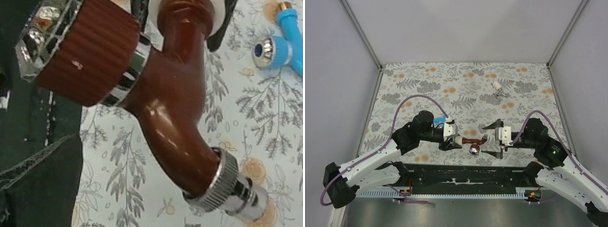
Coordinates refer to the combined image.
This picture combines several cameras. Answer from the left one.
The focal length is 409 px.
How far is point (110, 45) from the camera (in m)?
0.130
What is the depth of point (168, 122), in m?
0.142
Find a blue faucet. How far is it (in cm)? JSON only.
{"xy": [288, 50], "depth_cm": 47.1}
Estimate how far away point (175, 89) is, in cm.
14.6
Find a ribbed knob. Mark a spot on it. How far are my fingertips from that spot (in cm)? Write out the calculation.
Where the fingertips would meet: pixel (197, 146), depth ~ 14.9 cm
Ribbed knob: pixel (85, 46), depth ~ 12.5 cm
Forward = object depth - fingertip depth = 12.5 - 14.9 = -2.4 cm
Right of the fingertips ~ -3.4 cm
Down from the fingertips ~ -3.4 cm
Straight-line distance = sqrt(forward**2 + right**2 + down**2) = sqrt((-2.4)**2 + (-3.4)**2 + (-3.4)**2) = 5.4 cm
